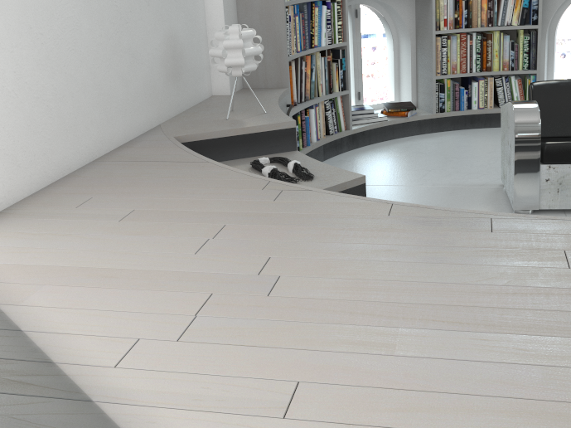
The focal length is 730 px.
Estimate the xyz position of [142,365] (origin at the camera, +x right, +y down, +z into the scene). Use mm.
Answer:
(-324, 341, 1700)

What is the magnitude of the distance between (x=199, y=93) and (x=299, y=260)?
9.15 ft

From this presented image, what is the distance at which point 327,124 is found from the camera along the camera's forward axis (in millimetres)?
5887

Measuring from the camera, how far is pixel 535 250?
2167mm

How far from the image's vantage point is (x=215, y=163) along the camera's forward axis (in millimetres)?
3314

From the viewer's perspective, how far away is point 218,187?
2961 millimetres

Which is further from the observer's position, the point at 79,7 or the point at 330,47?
the point at 330,47

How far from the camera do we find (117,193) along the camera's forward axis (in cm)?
297

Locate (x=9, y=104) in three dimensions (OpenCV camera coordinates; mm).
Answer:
(-1071, -428, 2869)

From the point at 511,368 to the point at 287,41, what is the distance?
12.5 ft

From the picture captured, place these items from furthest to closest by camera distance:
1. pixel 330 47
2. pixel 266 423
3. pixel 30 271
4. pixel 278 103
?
pixel 330 47, pixel 278 103, pixel 30 271, pixel 266 423

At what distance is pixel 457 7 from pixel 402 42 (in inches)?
25.2

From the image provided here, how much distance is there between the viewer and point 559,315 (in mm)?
1784

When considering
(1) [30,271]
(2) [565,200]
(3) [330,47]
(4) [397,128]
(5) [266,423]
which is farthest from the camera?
(4) [397,128]

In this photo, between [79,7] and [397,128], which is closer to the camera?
[79,7]

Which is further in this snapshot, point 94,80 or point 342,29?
point 342,29

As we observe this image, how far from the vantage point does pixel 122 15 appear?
146 inches

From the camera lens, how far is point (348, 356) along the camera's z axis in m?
1.67

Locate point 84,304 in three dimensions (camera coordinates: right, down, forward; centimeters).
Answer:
(-54, 24, 202)

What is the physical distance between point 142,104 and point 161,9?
1.99 ft

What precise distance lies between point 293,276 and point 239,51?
2.30 meters

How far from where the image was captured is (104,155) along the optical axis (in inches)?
141

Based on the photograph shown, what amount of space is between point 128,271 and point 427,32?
4.79 m
